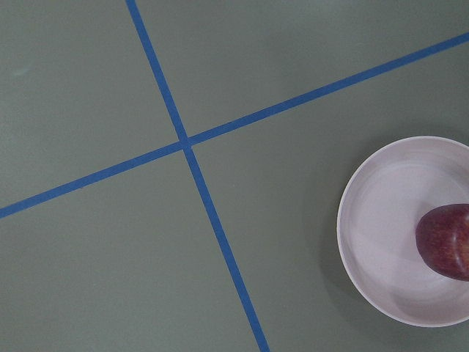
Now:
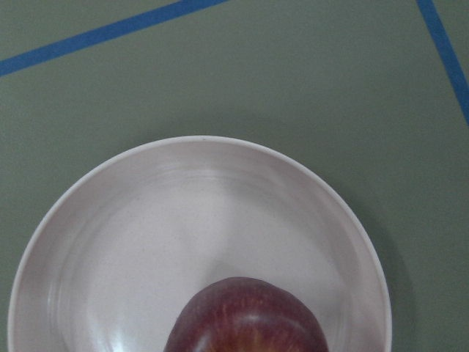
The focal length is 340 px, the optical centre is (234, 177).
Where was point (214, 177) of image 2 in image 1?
[418, 158]
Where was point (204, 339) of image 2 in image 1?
[454, 225]
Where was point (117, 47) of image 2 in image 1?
[354, 91]
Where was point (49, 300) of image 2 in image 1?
[343, 225]
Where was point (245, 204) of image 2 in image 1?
[434, 172]
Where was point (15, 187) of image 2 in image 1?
[307, 169]
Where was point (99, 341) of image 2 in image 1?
[365, 247]
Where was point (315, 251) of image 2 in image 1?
out of view
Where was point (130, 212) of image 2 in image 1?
[375, 179]
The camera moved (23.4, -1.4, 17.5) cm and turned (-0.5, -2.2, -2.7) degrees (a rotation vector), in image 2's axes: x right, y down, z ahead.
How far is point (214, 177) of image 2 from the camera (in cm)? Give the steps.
In image 1: (418, 158)
Lens distortion: small
Without the rotation = (418, 158) rotated by (0.5, 2.2, 2.7) degrees = (436, 164)
Shift in x = 436 - 214 = 222 px
Pixels from centre = 436 - 234 = 202 px
Depth = (focal length × move right - pixels from centre × move ahead) / shift = (340 × 23.4 - 202 × 17.5) / 222 = (7956 - 3535) / 222 = 4421 / 222 = 19.9 cm
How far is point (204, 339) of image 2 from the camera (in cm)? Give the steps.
In image 1: (454, 225)
Lens distortion: small
Without the rotation = (454, 225) rotated by (0.5, 2.2, 2.7) degrees = (470, 234)
Shift in x = 470 - 204 = 266 px
Pixels from centre = 470 - 234 = 236 px
Depth = (focal length × move right - pixels from centre × move ahead) / shift = (340 × 23.4 - 236 × 17.5) / 266 = (7956 - 4130) / 266 = 3826 / 266 = 14.4 cm
